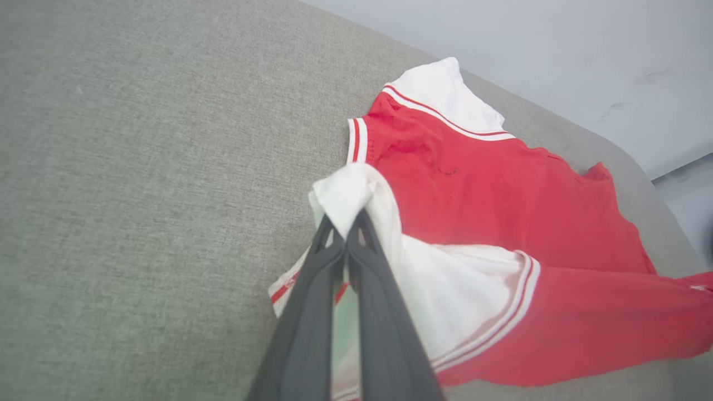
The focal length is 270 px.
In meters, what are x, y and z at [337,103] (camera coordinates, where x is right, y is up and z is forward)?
(-0.016, 0.078, 0.250)

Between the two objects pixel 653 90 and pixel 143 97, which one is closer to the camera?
pixel 143 97

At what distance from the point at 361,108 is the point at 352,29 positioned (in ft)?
0.508

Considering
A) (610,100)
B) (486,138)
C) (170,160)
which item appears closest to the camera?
(170,160)

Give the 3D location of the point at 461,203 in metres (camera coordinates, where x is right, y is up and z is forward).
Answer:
(0.093, -0.012, 0.240)

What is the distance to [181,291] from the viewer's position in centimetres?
13.8

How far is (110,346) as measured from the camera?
119mm

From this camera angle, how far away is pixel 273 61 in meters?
0.253

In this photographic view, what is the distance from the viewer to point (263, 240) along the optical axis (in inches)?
6.43

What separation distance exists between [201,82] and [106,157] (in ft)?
0.289

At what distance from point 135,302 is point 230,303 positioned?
4.4cm

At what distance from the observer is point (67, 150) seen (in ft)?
0.491

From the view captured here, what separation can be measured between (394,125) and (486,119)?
0.494 ft

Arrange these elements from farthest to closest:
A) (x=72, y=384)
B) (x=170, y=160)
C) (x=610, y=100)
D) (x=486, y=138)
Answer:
(x=610, y=100) → (x=486, y=138) → (x=170, y=160) → (x=72, y=384)

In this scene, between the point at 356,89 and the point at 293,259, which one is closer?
the point at 293,259

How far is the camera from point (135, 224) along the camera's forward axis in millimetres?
144

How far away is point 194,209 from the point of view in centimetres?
15.8

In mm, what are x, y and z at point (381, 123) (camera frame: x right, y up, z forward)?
(24, 58, 242)

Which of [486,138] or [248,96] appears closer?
[248,96]

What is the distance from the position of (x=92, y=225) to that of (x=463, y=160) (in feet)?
0.920

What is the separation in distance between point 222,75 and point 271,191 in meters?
0.114

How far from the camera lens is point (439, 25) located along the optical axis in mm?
532

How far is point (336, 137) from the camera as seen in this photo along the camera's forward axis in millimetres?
227
